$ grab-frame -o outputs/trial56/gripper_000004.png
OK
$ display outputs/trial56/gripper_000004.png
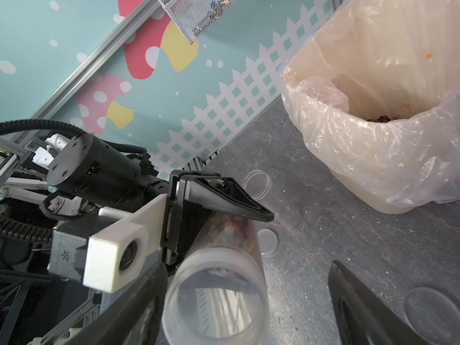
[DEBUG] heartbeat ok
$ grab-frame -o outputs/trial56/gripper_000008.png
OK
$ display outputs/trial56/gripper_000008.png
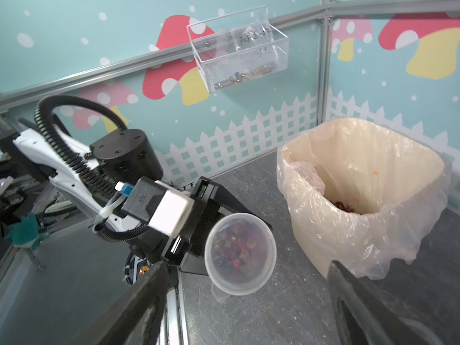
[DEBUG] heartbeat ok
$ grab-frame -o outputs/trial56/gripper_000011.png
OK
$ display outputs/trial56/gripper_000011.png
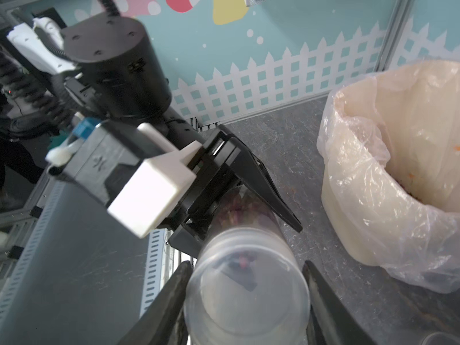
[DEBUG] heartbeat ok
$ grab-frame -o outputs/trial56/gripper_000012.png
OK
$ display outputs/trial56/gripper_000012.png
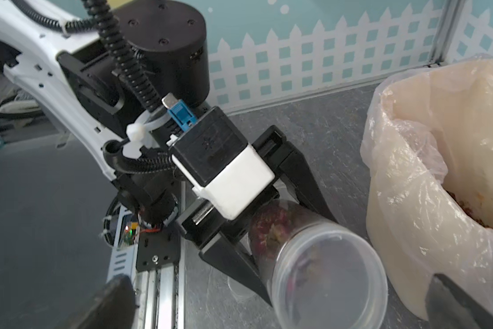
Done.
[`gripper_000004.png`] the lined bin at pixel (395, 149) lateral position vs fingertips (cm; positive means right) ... 13
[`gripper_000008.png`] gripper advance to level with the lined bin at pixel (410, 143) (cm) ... 25
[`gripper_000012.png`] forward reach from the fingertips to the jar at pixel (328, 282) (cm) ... 3
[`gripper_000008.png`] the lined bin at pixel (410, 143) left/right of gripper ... right
